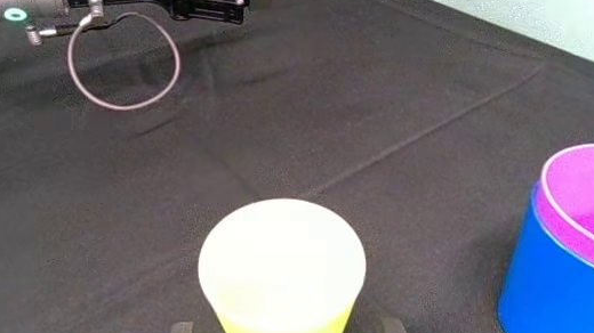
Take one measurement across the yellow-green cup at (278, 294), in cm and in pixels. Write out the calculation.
Real span ~ 5.9 cm
Opposite edges: (199, 262), (346, 321)
Apparent span = sqrt((346 - 199)**2 + (321 - 262)**2) = 158 px
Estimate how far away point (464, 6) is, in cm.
81.2
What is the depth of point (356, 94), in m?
0.40
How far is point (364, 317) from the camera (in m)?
0.24
